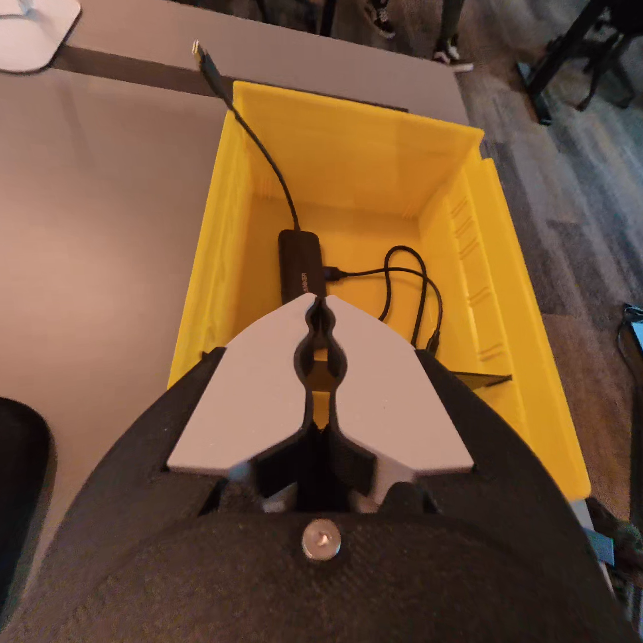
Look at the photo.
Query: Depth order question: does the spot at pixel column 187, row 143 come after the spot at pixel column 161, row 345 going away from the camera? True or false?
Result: True.
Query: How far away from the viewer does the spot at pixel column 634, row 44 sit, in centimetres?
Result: About 250.7 cm.
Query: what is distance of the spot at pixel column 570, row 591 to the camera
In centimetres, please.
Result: About 4.9 cm.
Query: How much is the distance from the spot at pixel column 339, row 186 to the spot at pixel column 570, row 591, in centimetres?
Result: About 32.7 cm.
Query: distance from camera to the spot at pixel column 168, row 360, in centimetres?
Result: About 25.1 cm.
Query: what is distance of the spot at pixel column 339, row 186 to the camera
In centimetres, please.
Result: About 32.3 cm.
